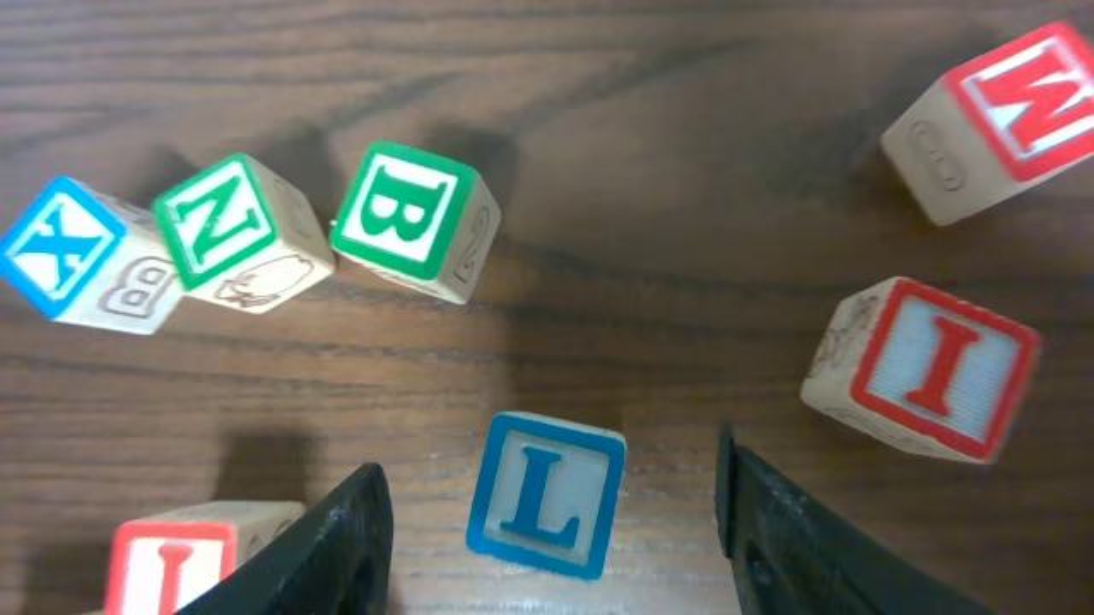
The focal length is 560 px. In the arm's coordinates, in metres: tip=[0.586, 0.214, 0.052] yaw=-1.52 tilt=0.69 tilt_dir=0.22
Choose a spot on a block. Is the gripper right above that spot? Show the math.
Block: pixel (994, 134)
Where the gripper would land: (554, 497)
Offset right in the picture ≈ 0.096 m
Offset up in the picture ≈ 0.077 m
Picture right, in the arm's axes = (cos(yaw), sin(yaw)) = (cos(-1.52), sin(-1.52)) = (0.051, -0.999)
Picture up, in the arm's axes = (-sin(yaw), cos(yaw)) = (0.999, 0.051)
Move = offset right · picture right + offset up · picture up = 0.096 · (0.051, -0.999) + 0.077 · (0.999, 0.051) = (0.082, -0.092) m
Target = tip + move = (0.586, 0.214) + (0.082, -0.092) = (0.668, 0.122) m
Length of the move = √(0.082² + (-0.092)²) = 0.123 m
Lined up (within 0.02 m)? 0.123 ≥ 0.02, so no
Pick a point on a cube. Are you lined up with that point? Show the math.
Cube: pixel (419, 216)
Where the gripper would land: (554, 497)
Offset right in the picture ≈ -0.033 m
Offset up in the picture ≈ 0.064 m
Picture right, in the arm's axes = (cos(yaw), sin(yaw)) = (cos(-1.52), sin(-1.52)) = (0.051, -0.999)
Picture up, in the arm's axes = (-sin(yaw), cos(yaw)) = (0.999, 0.051)
Move = offset right · picture right + offset up · picture up = -0.033 · (0.051, -0.999) + 0.064 · (0.999, 0.051) = (0.062, 0.036) m
Target = tip + move = (0.586, 0.214) + (0.062, 0.036) = (0.648, 0.250) m
Length of the move = √(0.062² + 0.036²) = 0.072 m
Lined up (within 0.02 m)? 0.072 ≥ 0.02, so no
